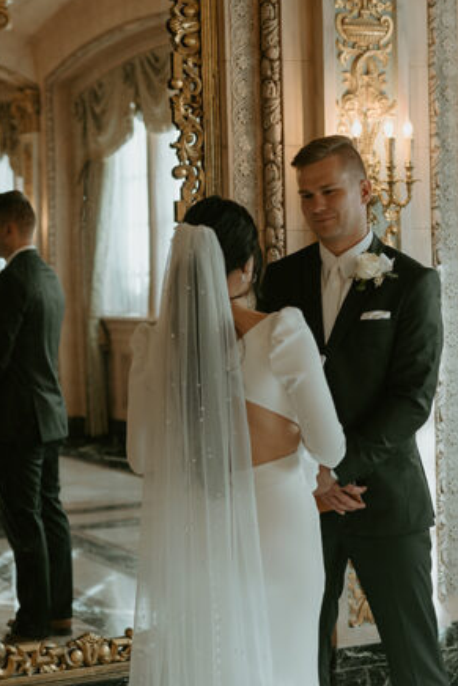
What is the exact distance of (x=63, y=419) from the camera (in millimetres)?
4588

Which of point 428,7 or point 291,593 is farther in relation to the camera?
point 428,7

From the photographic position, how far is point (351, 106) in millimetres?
4898

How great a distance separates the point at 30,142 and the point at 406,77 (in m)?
1.29

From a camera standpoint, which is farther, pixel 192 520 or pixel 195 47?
pixel 195 47

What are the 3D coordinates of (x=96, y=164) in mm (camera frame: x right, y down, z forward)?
(-412, -556, 4664)

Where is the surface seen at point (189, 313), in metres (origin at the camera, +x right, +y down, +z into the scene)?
(-0.08, -0.06, 2.98)

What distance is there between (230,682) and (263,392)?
1.94 feet

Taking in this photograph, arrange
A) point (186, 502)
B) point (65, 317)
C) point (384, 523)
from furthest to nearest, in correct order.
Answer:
point (65, 317)
point (384, 523)
point (186, 502)

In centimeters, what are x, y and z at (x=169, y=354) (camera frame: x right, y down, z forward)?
(-12, 2, 299)

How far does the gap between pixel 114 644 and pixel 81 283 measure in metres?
1.15

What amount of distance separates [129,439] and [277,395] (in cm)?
34

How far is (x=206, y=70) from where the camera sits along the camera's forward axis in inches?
191

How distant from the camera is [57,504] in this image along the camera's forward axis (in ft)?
15.3

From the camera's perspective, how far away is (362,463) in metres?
3.66

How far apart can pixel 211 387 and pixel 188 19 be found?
2.18 meters

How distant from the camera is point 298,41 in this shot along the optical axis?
16.1 ft

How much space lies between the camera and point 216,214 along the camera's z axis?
120 inches

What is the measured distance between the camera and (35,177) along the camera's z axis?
4.62m

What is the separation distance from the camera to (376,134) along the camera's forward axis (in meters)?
4.93

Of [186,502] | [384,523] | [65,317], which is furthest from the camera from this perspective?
[65,317]

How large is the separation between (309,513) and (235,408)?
37cm

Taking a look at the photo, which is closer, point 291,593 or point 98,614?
point 291,593
